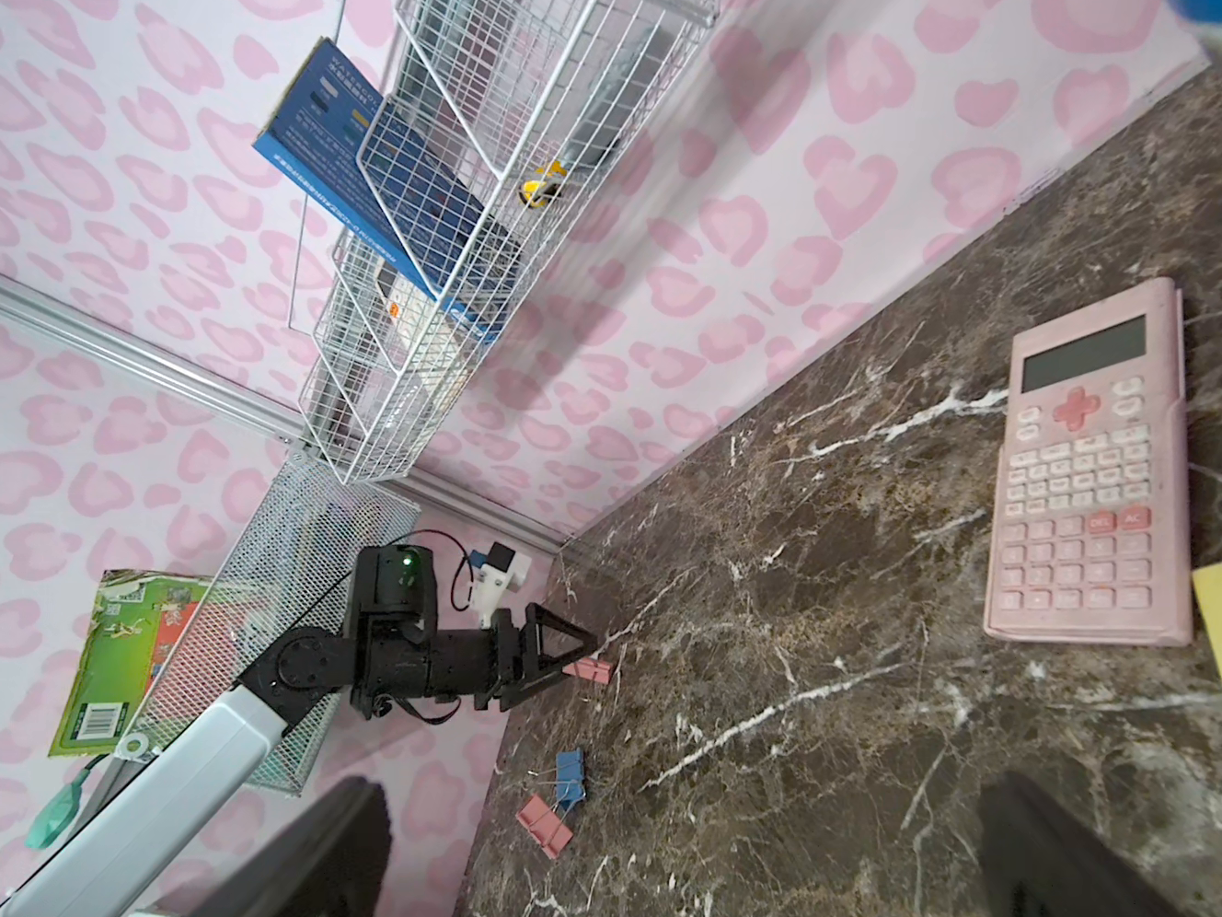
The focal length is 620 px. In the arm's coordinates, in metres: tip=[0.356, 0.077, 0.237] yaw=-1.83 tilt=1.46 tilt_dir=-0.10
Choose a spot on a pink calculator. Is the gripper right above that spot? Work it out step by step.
Pink calculator: pixel (1087, 578)
Where the gripper would land: below the picture
Error right in the picture ≈ 0.019 m
Error up in the picture ≈ 0.138 m
Picture right, in the arm's axes = (cos(yaw), sin(yaw)) = (cos(-1.83), sin(-1.83)) = (-0.256, -0.967)
Picture up, in the arm's axes = (-sin(yaw), cos(yaw)) = (0.967, -0.256)
Move = error right × picture right + error up × picture up = 0.019 × (-0.256, -0.967) + 0.138 × (0.967, -0.256) = (0.129, -0.054) m
Goal = tip + move = (0.356, 0.077) + (0.129, -0.054) = (0.485, 0.023) m
Distance to move = √(0.129² + (-0.054)²) = 0.140 m
Lined up (within 0.02 m)? 0.140 ≥ 0.02, so no
